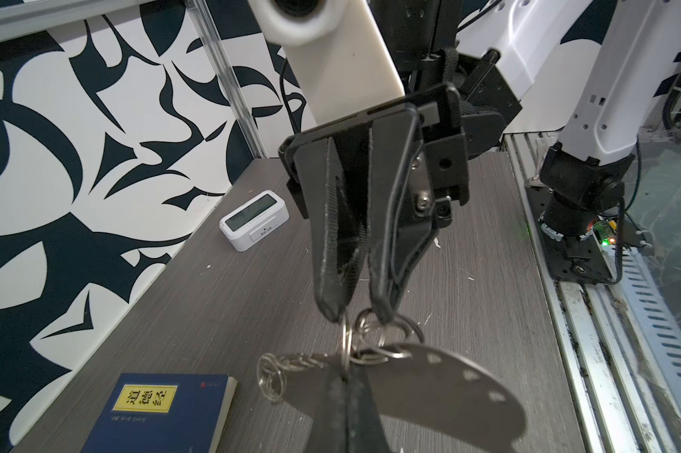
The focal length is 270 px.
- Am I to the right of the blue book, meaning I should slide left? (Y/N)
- Y.
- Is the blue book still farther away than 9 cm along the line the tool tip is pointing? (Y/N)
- Y.
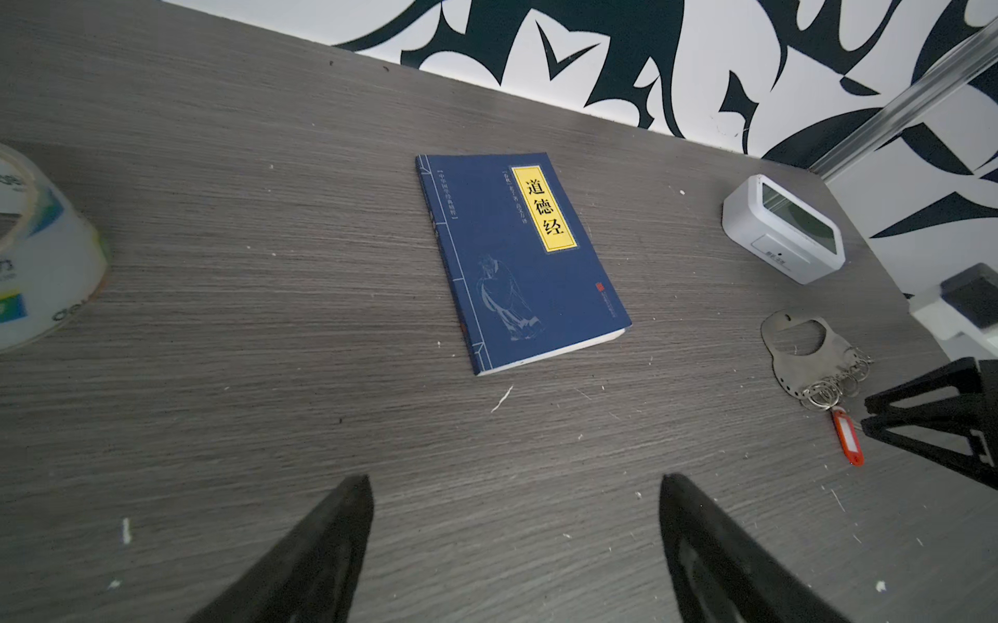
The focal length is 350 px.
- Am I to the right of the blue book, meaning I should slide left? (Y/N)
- N.
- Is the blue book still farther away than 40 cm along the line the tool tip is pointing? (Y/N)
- N.
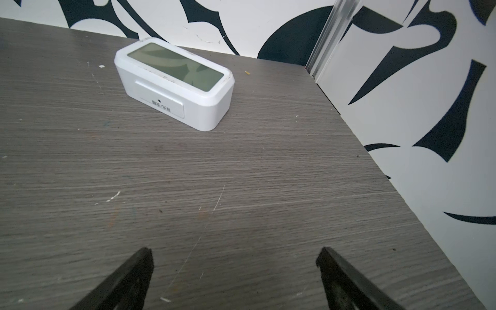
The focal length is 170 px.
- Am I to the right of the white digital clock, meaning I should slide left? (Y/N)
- Y.
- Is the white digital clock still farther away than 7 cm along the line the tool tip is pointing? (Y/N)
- Y.
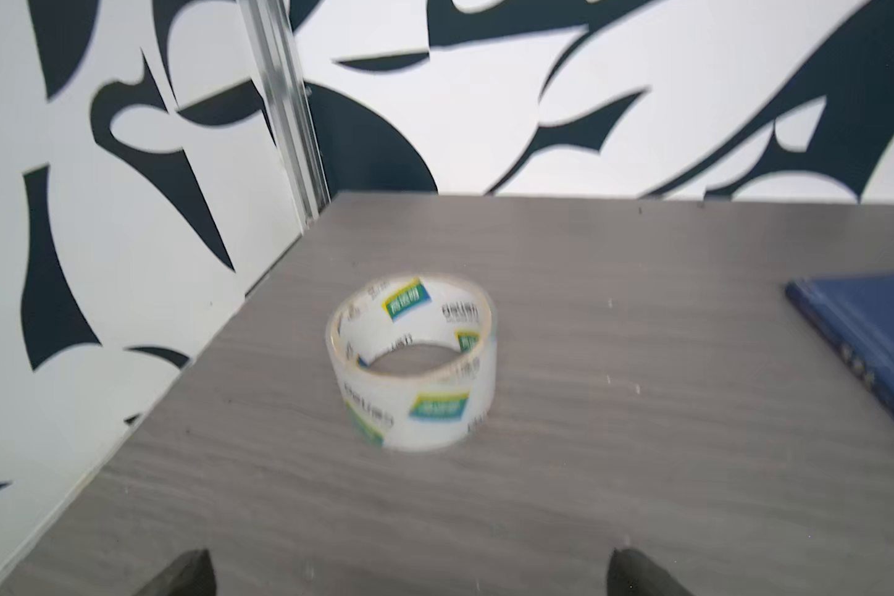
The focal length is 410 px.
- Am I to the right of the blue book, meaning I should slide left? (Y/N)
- N.
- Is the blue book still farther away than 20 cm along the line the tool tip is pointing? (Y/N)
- N.
